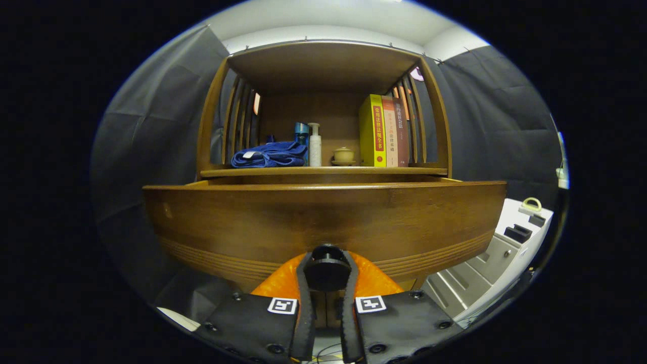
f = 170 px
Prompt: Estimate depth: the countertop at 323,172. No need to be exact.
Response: Looks like 29 cm.

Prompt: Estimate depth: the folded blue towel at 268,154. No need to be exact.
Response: Looks like 38 cm.

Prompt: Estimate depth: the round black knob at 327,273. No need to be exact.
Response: Looks like 10 cm.

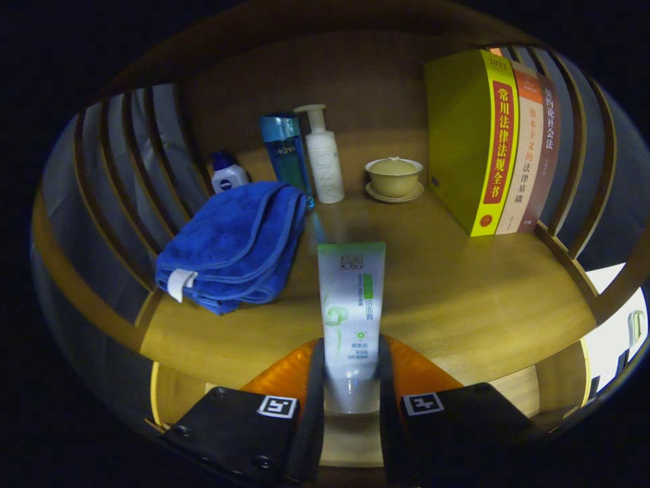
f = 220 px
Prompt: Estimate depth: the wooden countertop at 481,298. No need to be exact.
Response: Looks like 16 cm.

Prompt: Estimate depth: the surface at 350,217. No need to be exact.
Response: Looks like 32 cm.

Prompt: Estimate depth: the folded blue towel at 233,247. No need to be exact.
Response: Looks like 21 cm.

